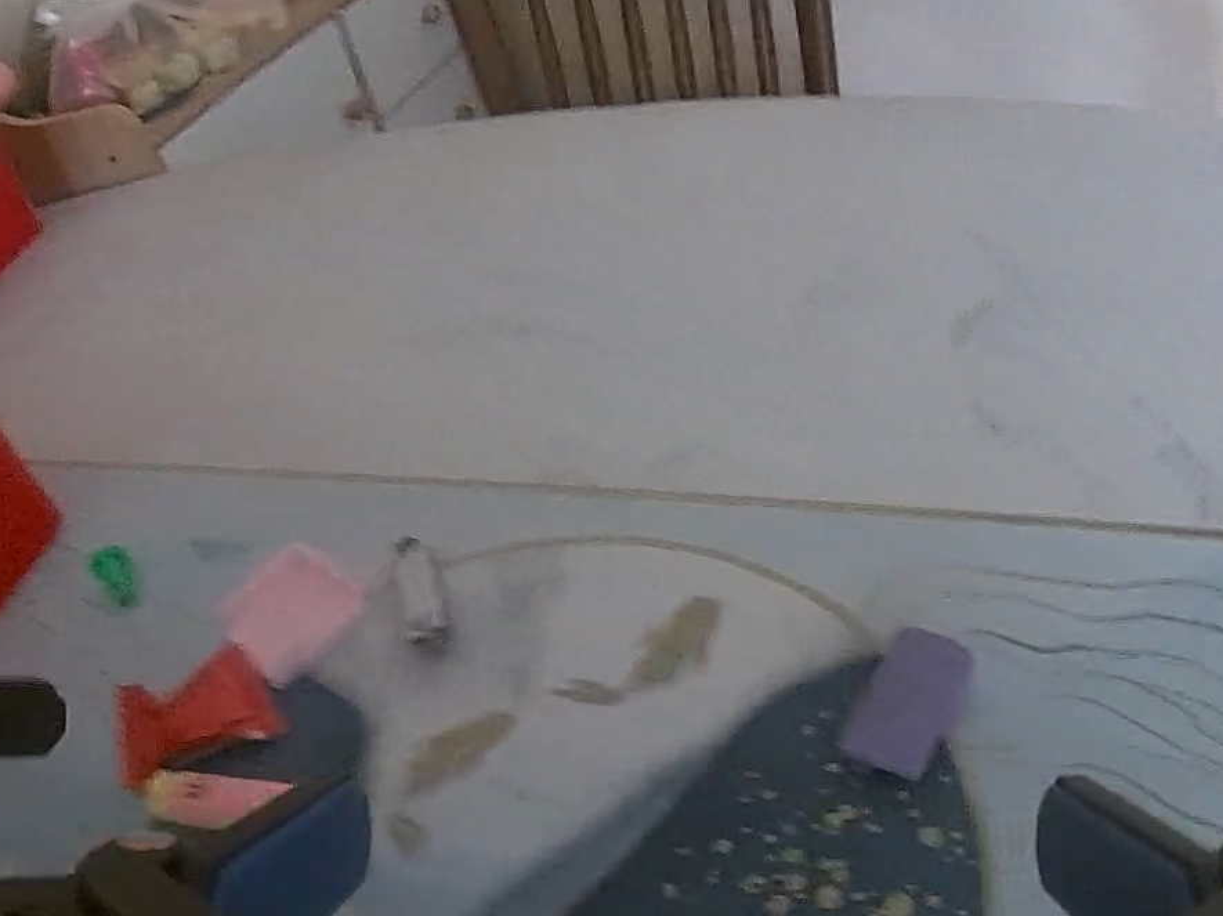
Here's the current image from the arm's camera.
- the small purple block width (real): 24mm.
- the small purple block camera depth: 250mm.
